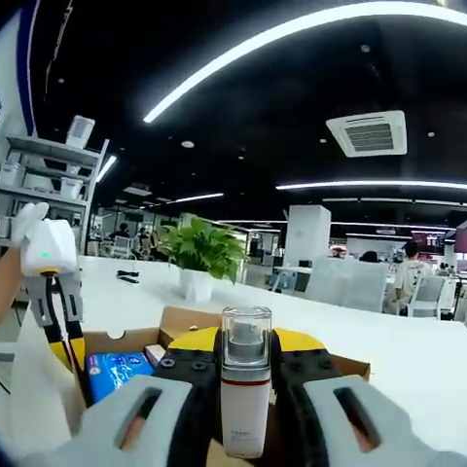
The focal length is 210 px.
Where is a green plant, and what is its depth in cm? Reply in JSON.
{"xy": [199, 247], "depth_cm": 78.6}
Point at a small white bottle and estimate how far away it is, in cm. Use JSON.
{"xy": [245, 369], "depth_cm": 9.2}
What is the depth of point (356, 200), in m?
4.69
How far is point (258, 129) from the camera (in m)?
2.71
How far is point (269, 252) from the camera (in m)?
5.40
